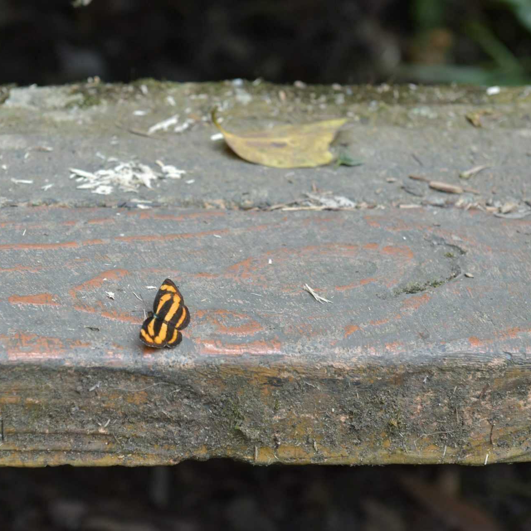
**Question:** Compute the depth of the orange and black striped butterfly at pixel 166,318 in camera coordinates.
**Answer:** Depth: 53.4 cm.

